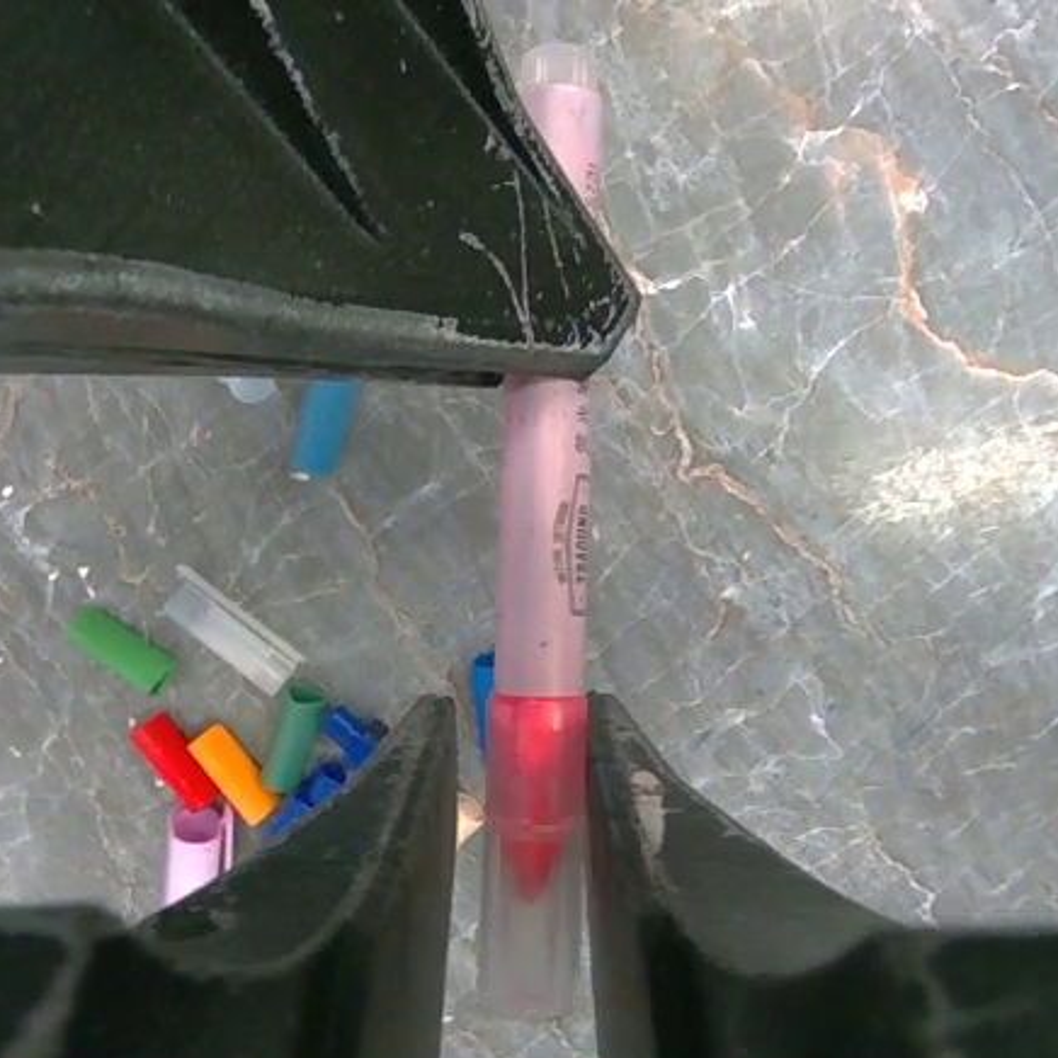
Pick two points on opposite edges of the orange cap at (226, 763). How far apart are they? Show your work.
Real size ≈ 3.0 cm
Edge pixels: (204, 733), (267, 816)
Apparent size = √((267 − 204)² + (816 − 733)²) = 104 px
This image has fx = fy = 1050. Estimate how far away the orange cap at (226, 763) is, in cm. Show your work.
Distance = focal length × real size / apparent size = 1050 × 3.0 / 104 = 30.3 cm
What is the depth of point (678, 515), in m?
0.28
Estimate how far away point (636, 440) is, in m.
0.27
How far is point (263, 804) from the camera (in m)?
0.31
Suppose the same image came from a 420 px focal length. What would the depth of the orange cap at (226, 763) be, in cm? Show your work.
Distance = focal length × real size / apparent size = 420 × 3.0 / 104 = 12.1 cm
